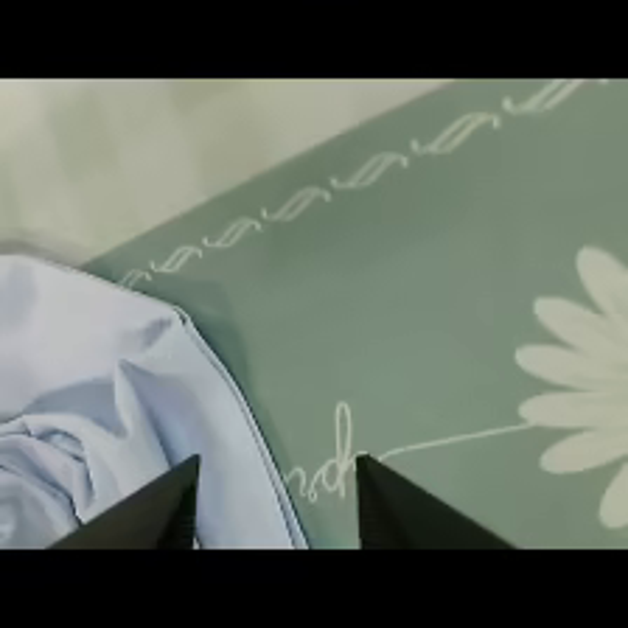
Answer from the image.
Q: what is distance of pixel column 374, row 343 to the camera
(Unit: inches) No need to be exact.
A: Approximately 11 in
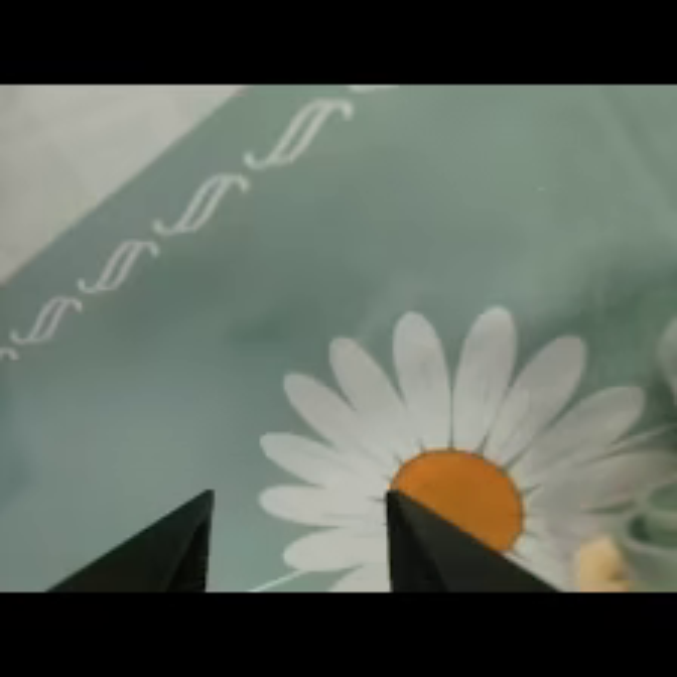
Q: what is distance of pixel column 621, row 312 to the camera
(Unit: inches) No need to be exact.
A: Approximately 7 in
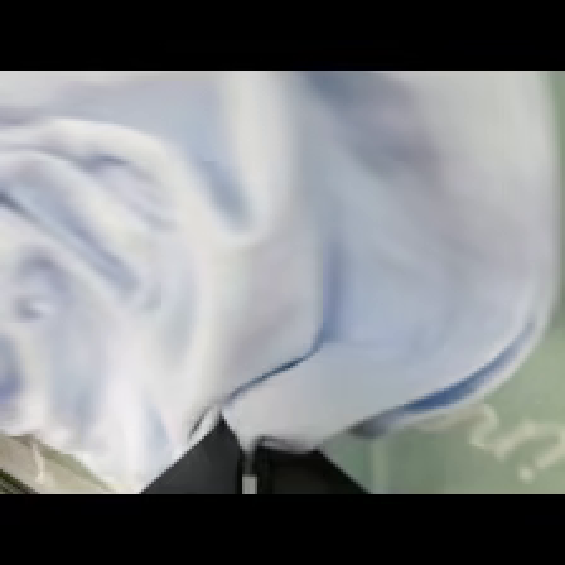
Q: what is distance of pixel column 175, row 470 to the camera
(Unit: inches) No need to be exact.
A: Approximately 6 in
